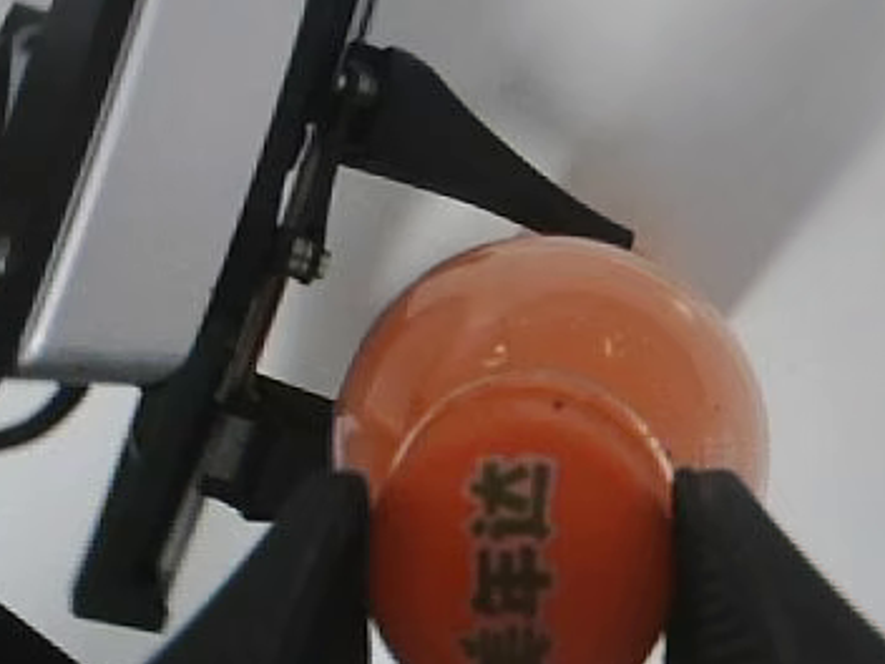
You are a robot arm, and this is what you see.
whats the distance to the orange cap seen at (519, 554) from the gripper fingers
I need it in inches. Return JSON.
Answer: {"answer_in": 0.5}
